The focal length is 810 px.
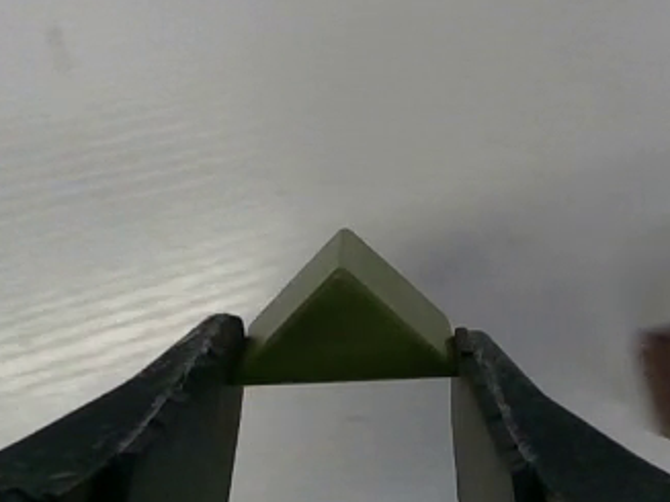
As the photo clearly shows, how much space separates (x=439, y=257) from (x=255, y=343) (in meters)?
0.132

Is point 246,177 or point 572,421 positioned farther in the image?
point 246,177

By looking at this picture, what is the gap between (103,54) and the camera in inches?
10.22

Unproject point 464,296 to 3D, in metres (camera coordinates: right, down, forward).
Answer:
(0.042, 0.015, 0.260)

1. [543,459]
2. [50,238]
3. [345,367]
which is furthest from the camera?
[50,238]

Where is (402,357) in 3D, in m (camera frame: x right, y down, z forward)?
(0.011, 0.017, 0.128)

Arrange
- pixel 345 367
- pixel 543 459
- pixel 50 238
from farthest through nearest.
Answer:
pixel 50 238 > pixel 345 367 > pixel 543 459

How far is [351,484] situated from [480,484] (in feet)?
0.519

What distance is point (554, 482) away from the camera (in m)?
0.075

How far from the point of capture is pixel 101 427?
9.5 centimetres

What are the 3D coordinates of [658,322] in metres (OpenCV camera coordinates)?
(0.108, 0.024, 0.261)

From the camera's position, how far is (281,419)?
25.6cm

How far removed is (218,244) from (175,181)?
0.024m

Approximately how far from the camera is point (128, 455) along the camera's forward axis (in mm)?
86

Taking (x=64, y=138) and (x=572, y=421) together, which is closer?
(x=572, y=421)

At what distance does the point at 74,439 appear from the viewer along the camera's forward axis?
3.57 inches

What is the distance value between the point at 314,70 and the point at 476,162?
2.38 inches

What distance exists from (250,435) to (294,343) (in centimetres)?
13.4

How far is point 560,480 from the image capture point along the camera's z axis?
0.076 m

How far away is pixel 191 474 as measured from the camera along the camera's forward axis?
11.0 centimetres

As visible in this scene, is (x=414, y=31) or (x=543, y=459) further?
(x=414, y=31)

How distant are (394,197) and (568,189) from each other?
5.8cm

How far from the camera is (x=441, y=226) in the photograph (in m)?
0.261
